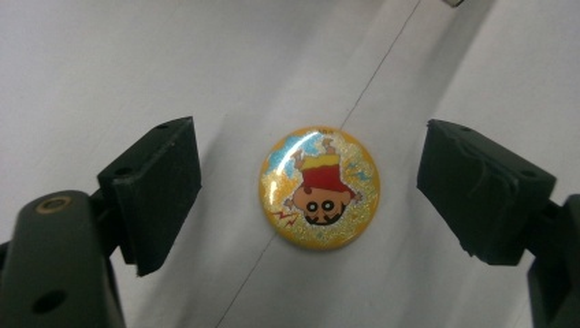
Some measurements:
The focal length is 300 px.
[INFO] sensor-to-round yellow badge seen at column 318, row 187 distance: 10.5 cm.
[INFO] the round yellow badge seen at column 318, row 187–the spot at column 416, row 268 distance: 4.8 cm.
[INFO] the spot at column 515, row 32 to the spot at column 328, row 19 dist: 7.6 cm.
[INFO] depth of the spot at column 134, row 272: 10.7 cm.
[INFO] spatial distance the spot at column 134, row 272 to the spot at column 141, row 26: 9.4 cm.
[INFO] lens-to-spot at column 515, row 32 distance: 11.9 cm.
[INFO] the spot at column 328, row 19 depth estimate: 11.8 cm.
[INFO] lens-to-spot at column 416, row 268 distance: 10.9 cm.
